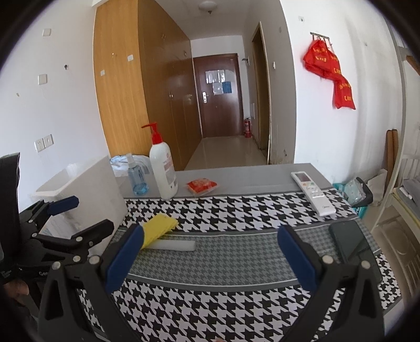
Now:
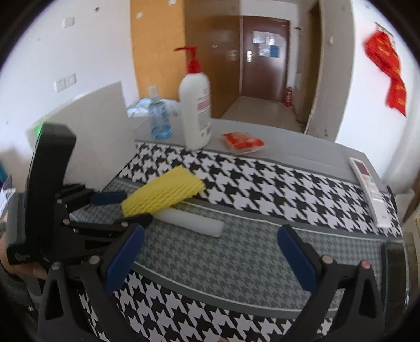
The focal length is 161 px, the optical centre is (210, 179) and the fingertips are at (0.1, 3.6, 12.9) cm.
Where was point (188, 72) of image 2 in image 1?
[153, 143]
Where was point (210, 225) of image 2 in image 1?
[187, 244]
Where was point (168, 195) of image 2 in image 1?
[155, 232]
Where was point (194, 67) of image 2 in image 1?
[156, 138]
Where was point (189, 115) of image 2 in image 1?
[159, 175]
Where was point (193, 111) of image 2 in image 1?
[161, 171]
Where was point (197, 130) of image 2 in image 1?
[167, 184]
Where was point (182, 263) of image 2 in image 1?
[173, 270]
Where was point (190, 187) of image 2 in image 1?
[169, 224]
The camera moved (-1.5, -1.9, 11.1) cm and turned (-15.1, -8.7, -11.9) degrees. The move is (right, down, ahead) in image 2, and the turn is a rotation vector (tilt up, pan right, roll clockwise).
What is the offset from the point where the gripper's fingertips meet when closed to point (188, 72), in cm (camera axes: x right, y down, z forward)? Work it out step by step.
Same point in image 1: (153, 143)
Lens distortion: too large to triangulate
Estimated depth ≈ 22.8 cm
Right of the camera ≈ -3.8 cm
Down from the camera ≈ -18.0 cm
Offset = (right, down, depth) - fingertips = (-3.8, -18.0, 22.8) - (0.1, 3.6, 12.9) = (-3.9, -21.6, 9.9) cm
Between the fingers? no
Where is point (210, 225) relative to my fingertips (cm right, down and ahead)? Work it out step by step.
Same point in image 1: (187, 244)
Lens distortion: too large to triangulate
Estimated depth ≈ 17.8 cm
Right of the camera = (x - centre x) × depth / focal length = (210 - 210) × 17.8 / 161 = 0.0 cm
Down from the camera = (y - centre y) × depth / focal length = (225 - 179) × 17.8 / 161 = 5.1 cm
Offset = (right, down, depth) - fingertips = (0.0, 5.1, 17.8) - (0.1, 3.6, 12.9) = (-0.1, 1.5, 4.9) cm
Between the fingers? no
